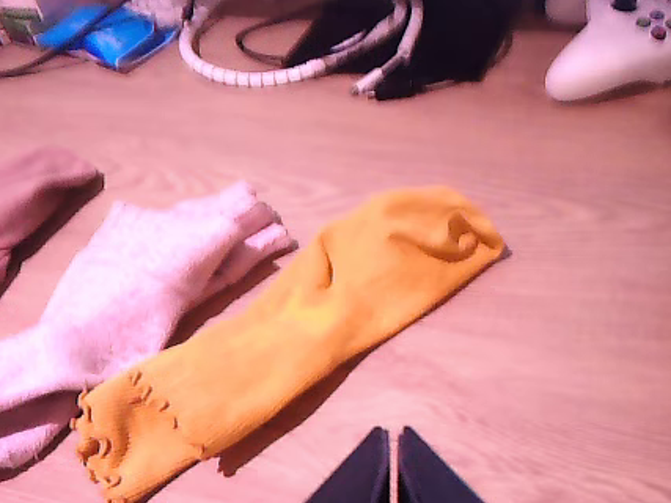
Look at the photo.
Prompt: Judge whether the white game controller at (623,36) lies more than 1.2 m away from the camera. Answer yes or no.
Response: No

Prompt: How far away from the viewer does the white socks at (106,313) sit? [metres] Roughly is fine.
Response: 0.41

Prompt: Which one is closer up, point (432,412) or point (395,173)?
Response: point (432,412)

